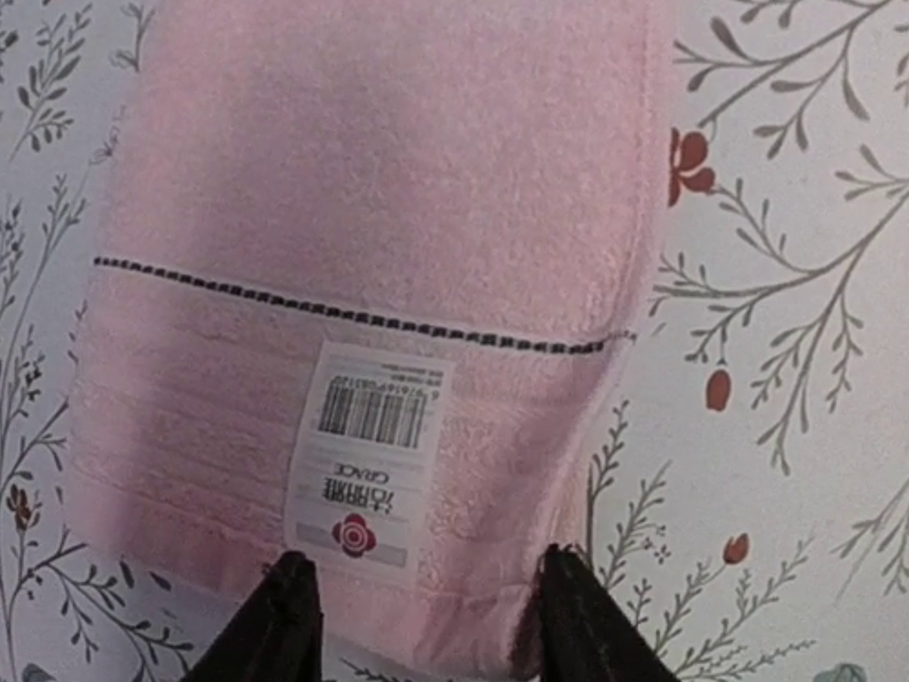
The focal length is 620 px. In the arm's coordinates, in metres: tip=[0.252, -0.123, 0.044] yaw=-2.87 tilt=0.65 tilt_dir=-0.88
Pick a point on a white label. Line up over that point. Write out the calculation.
White label: pixel (375, 406)
Going straight down, the gripper lands at: (479, 525)
Gap right in the picture ≈ -0.026 m
Gap up in the picture ≈ 0.026 m
Picture right, in the arm's axes = (cos(yaw), sin(yaw)) = (cos(-2.87), sin(-2.87)) = (-0.963, -0.268)
Picture up, in the arm's axes = (-sin(yaw), cos(yaw)) = (0.268, -0.963)
Move = gap right × picture right + gap up × picture up = -0.026 × (-0.963, -0.268) + 0.026 × (0.268, -0.963) = (0.032, -0.018) m
Target = tip + move = (0.252, -0.123) + (0.032, -0.018) = (0.284, -0.141) m
Length of the move = √(0.032² + (-0.018)²) = 0.037 m
Lined up before moving (within 0.02 m)? 0.037 ≥ 0.02, so no
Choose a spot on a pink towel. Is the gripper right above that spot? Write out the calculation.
Pink towel: pixel (391, 151)
Going straight down, the gripper lands at: (479, 525)
Gap right in the picture ≈ -0.022 m
Gap up in the picture ≈ 0.086 m
Picture right, in the arm's axes = (cos(yaw), sin(yaw)) = (cos(-2.87), sin(-2.87)) = (-0.963, -0.268)
Picture up, in the arm's axes = (-sin(yaw), cos(yaw)) = (0.268, -0.963)
Move = gap right × picture right + gap up × picture up = -0.022 × (-0.963, -0.268) + 0.086 × (0.268, -0.963) = (0.044, -0.077) m
Target = tip + move = (0.252, -0.123) + (0.044, -0.077) = (0.296, -0.200) m
Length of the move = √(0.044² + (-0.077)²) = 0.089 m
Lined up (within 0.02 m)? 0.089 ≥ 0.02, so no
